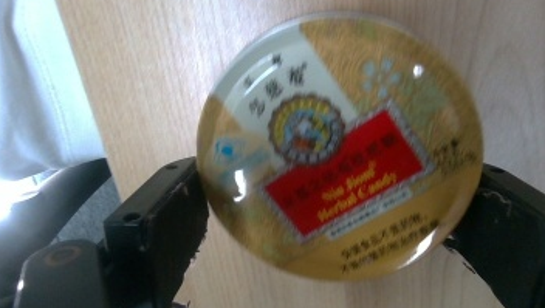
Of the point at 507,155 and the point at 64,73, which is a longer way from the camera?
point at 64,73

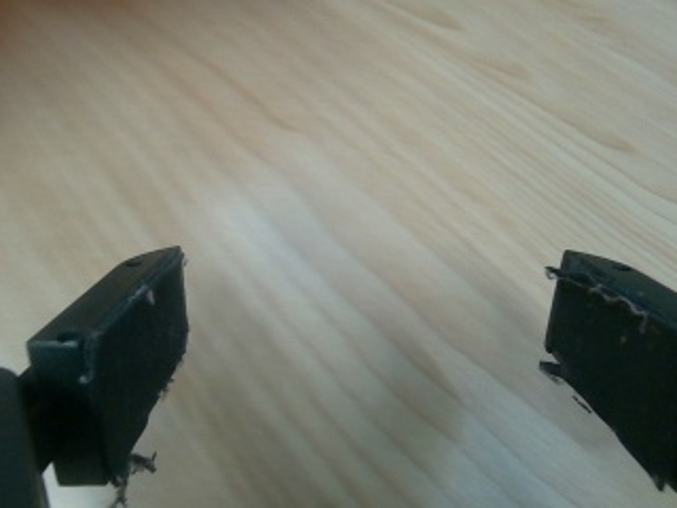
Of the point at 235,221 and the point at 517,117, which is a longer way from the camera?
point at 517,117

